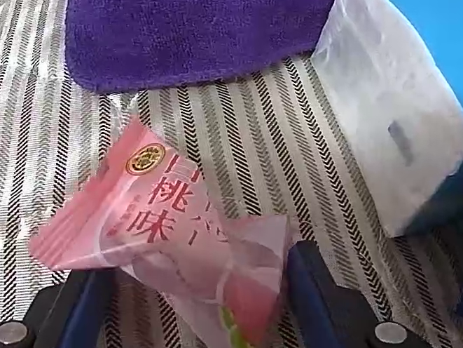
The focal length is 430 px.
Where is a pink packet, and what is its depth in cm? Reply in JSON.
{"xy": [146, 218], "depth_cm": 9.6}
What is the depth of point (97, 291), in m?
0.10
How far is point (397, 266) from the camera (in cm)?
12.4
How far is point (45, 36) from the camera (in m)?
0.19
